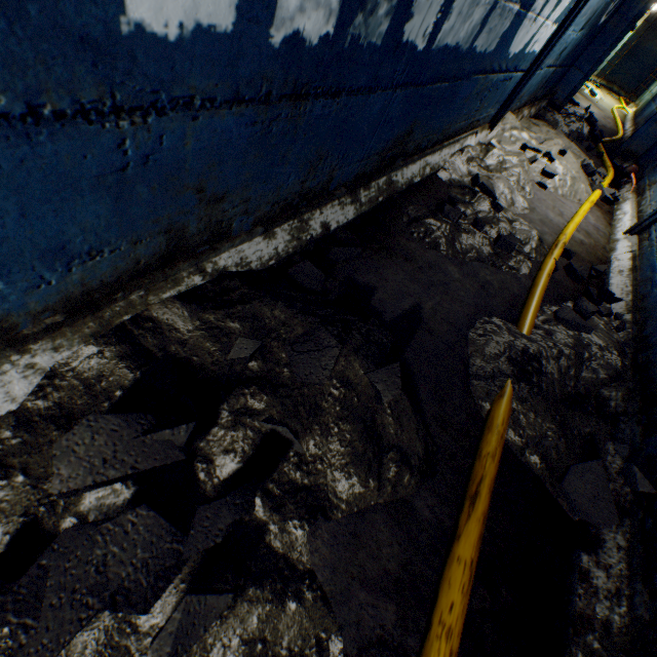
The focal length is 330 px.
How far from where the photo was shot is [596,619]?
974 millimetres

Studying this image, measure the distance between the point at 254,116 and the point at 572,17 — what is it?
334 centimetres

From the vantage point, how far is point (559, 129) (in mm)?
4820

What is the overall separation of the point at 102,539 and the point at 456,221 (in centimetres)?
217

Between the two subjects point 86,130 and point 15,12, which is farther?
point 86,130

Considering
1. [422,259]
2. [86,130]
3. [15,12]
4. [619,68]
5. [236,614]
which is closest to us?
[15,12]

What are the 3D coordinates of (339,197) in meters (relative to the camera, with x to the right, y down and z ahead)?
(0.05, -0.63, 1.58)

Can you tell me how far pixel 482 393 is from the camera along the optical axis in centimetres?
139

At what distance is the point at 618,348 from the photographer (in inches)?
72.2

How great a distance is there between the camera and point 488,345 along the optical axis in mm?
1562

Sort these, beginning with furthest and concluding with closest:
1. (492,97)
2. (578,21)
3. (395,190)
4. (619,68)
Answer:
(619,68), (578,21), (492,97), (395,190)

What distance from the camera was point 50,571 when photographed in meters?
0.63

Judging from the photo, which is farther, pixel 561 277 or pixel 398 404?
pixel 561 277

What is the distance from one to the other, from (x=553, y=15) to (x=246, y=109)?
9.30ft

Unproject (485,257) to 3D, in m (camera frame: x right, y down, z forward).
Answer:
(0.98, -0.44, 2.05)

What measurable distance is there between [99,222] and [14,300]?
234 millimetres

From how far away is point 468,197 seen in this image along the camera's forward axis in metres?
2.30

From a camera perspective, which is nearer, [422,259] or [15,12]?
[15,12]

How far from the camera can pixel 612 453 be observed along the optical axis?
4.52ft

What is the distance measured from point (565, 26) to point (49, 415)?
13.3ft

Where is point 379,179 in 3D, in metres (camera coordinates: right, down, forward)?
(0.28, -0.83, 1.83)

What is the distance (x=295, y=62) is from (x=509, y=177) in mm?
2706

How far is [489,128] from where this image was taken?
10.5ft
